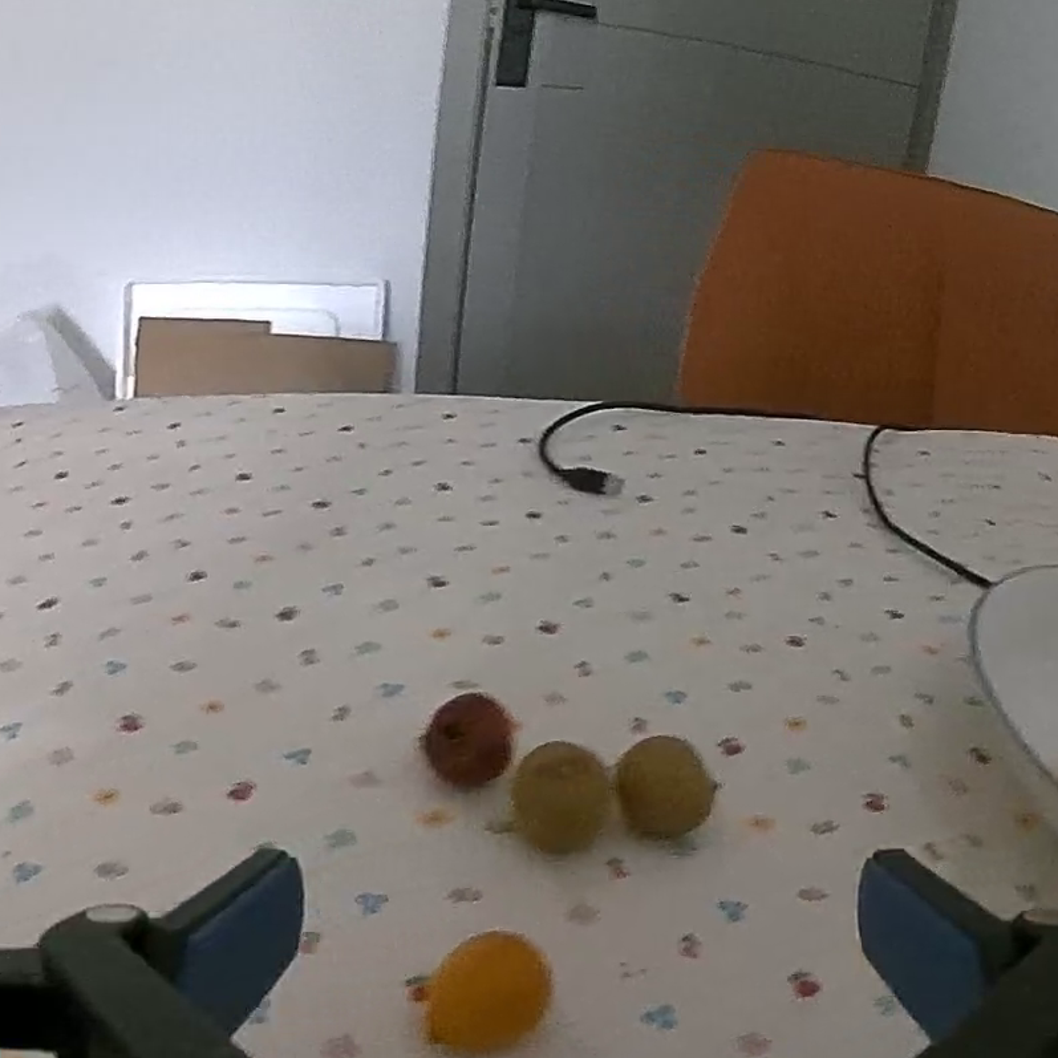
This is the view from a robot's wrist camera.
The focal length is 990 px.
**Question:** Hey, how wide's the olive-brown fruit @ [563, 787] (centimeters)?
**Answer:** approximately 2.4 cm

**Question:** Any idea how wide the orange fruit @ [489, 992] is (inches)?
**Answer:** approximately 1.0 in

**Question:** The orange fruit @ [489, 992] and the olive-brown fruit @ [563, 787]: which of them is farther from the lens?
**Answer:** the olive-brown fruit

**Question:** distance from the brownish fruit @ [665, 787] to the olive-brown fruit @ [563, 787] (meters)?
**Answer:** approximately 0.028 m

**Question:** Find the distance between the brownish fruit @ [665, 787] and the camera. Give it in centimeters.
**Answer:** approximately 25.3 cm

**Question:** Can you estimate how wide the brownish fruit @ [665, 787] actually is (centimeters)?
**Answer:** approximately 2.4 cm

